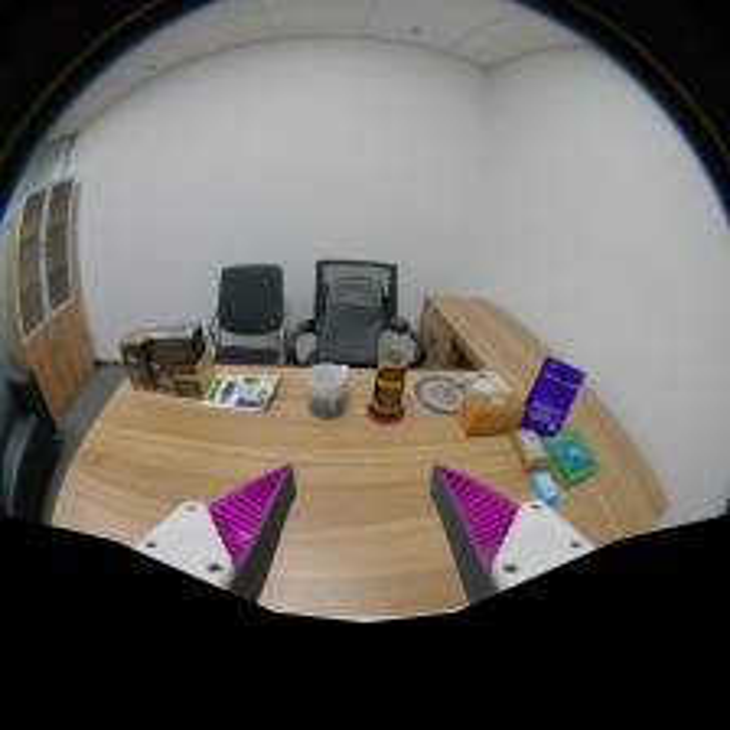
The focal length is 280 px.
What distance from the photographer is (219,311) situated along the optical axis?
4.847ft

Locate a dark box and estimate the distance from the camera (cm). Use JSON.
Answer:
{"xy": [161, 356], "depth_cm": 55.4}

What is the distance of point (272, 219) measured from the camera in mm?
1508

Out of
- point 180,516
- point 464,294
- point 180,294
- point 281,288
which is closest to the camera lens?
point 180,516

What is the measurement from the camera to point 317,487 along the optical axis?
1.534ft

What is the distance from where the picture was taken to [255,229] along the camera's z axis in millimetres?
1521

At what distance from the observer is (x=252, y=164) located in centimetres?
128.8

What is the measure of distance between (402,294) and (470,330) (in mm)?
840

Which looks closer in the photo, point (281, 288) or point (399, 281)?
point (281, 288)

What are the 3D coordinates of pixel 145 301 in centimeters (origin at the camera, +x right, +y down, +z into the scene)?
(-163.7, -45.8, 157.8)

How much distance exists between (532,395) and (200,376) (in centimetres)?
81.3

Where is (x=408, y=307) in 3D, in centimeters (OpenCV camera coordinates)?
(29.6, -39.0, 196.1)

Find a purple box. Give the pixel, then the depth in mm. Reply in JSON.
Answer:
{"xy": [555, 392], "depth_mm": 589}

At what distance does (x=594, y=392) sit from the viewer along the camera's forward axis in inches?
33.74

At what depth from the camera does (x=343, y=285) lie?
1.303 m

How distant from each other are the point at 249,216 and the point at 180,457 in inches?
60.00

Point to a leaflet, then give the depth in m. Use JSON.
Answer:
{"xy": [239, 392], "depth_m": 0.664}

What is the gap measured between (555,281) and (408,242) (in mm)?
974

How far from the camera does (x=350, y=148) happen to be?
133.6 centimetres

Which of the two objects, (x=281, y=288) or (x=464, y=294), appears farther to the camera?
(x=464, y=294)

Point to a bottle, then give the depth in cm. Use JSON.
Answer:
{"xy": [389, 382], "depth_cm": 58.7}
